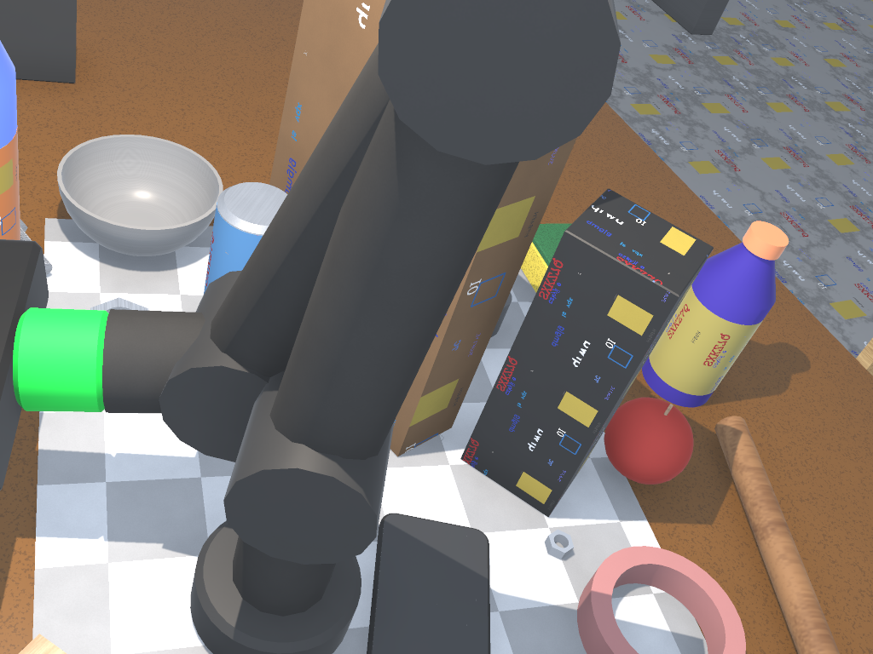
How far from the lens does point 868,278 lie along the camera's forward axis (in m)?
2.46

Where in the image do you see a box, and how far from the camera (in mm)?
(582, 346), 562 mm

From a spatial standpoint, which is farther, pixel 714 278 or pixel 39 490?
pixel 714 278

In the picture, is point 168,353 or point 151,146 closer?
point 168,353

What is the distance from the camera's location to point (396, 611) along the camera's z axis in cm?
55.4

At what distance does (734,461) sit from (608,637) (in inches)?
8.46

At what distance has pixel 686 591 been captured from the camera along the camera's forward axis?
618mm

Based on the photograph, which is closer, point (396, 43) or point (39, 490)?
point (396, 43)

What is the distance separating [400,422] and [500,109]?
0.38 m

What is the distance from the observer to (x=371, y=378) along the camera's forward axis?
1.246 ft

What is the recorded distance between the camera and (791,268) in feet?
7.82

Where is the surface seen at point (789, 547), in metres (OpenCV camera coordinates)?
(0.246, 0.154, 0.654)

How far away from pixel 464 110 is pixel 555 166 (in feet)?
0.82

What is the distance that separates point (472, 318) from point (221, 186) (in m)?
0.26

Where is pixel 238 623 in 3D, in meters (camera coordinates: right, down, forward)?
(-0.104, 0.156, 0.493)

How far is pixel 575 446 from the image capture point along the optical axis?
1.978 ft

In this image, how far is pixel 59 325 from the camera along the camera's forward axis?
0.47m

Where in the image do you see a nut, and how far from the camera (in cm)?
[562, 540], 63.2 cm

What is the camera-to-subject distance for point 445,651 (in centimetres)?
54.3
